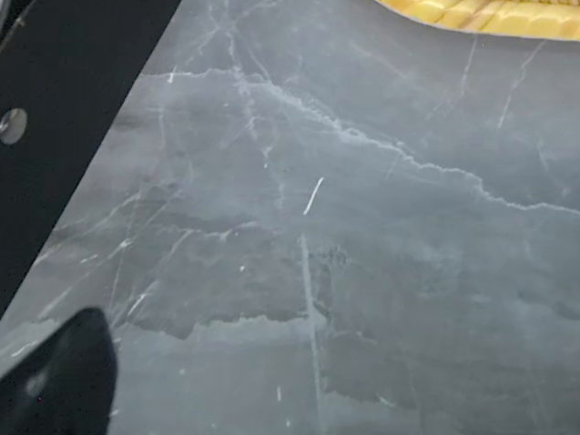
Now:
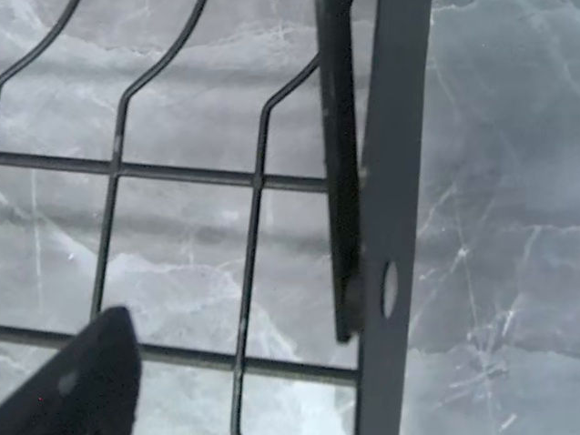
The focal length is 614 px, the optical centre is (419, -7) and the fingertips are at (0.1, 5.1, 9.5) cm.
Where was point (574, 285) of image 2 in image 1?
[200, 278]
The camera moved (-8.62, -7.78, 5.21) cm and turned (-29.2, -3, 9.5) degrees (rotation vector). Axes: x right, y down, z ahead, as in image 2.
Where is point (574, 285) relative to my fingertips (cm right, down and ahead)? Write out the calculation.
In image 1: (200, 278)
Lens distortion: small
Without the rotation = (200, 278) rotated by (29.2, 3, -9.5) degrees = (276, -28)
Shift in y = -28 - 285 = -313 px
Pixels from centre = -28 - (-7) = -21 px
Depth = (focal length × move down - pixels from centre × move ahead) / shift = (614 × (-7.78) - (-21) × 5.21) / (-313) = (-4776.92 - (-109.41)) / (-313) = -4667.51 / (-313) = 14.9 cm
Right of the camera ≈ 3.8 cm
Down from the camera ≈ 6.6 cm
Offset = (right, down, depth) - fingertips = (3.8, 6.6, 14.9) - (0.1, 5.1, 9.5) = (3.7, 1.5, 5.4) cm
Between the fingers? no
